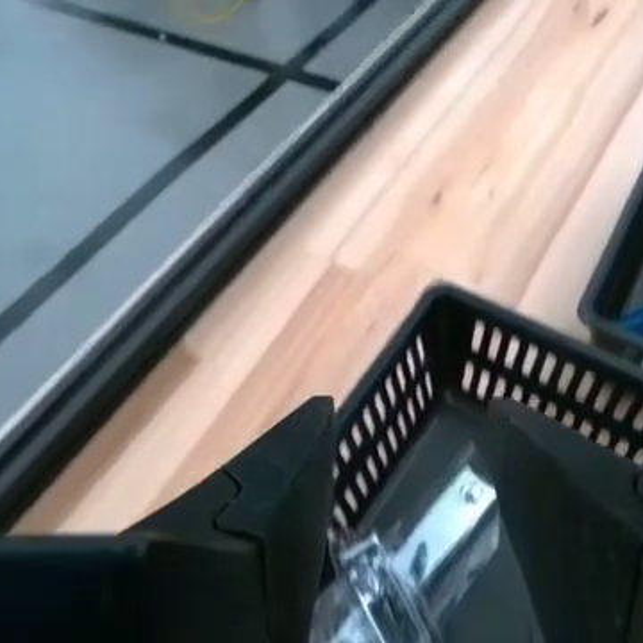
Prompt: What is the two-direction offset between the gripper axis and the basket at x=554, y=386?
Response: Right 60 millimeters and down 37 millimeters.

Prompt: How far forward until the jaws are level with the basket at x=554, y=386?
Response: Approx. 95 millimeters.

